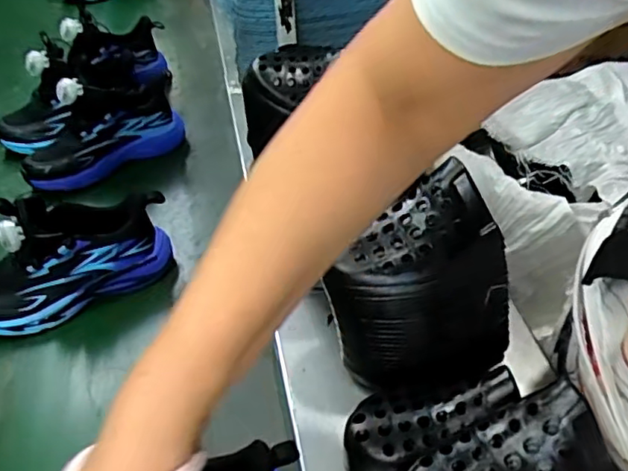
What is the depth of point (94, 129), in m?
0.723
